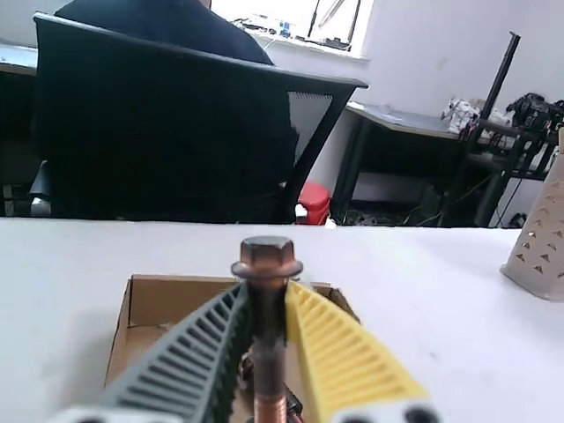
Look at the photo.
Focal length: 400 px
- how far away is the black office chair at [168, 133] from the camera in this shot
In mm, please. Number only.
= 564
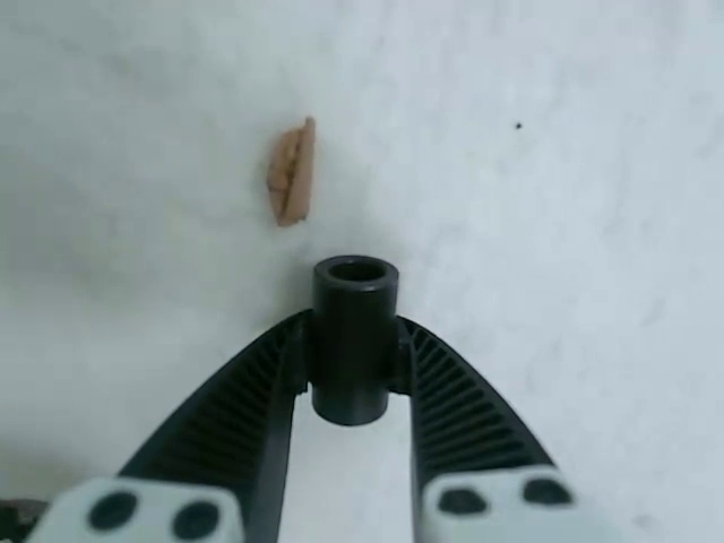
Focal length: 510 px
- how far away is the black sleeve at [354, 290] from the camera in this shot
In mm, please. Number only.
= 105
